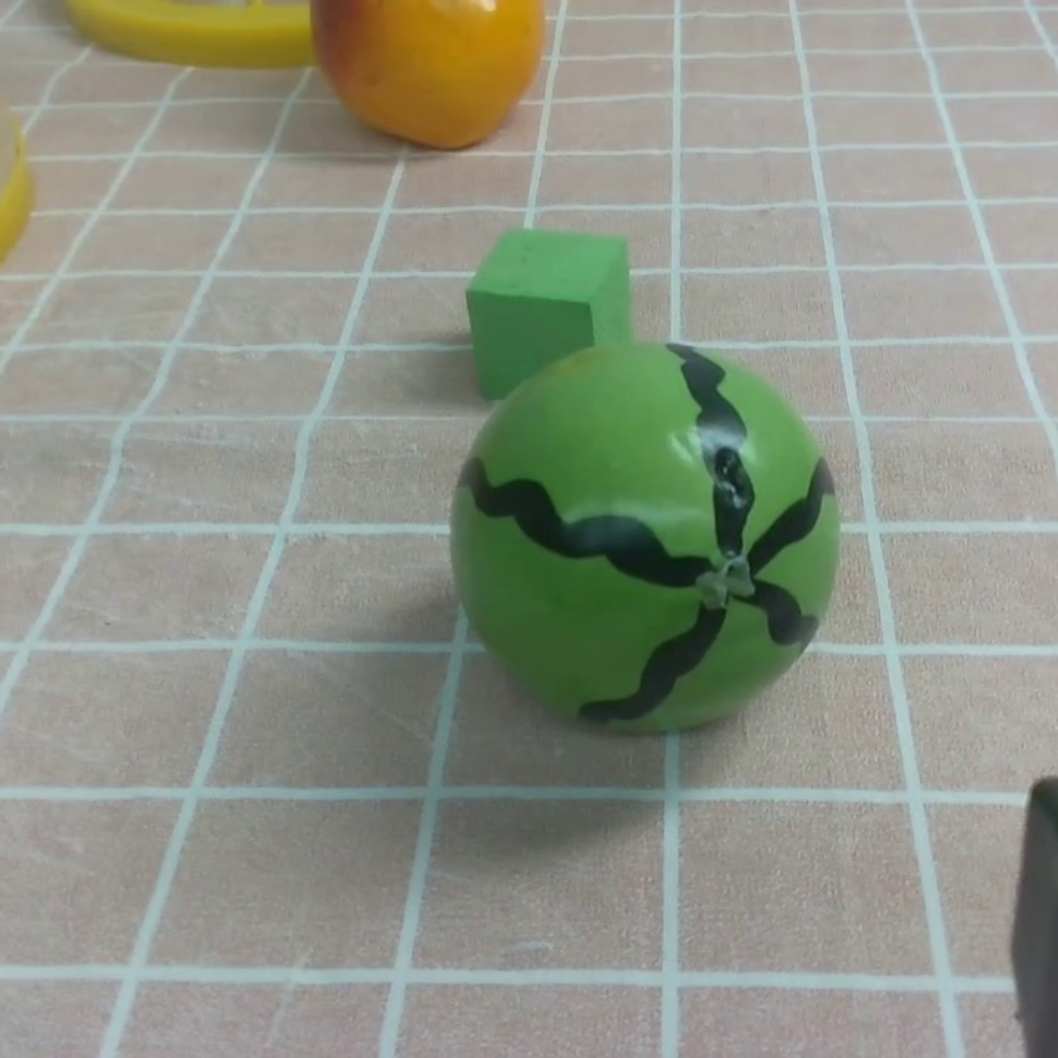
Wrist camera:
* **the watermelon width, estimated:** 7.2 cm.
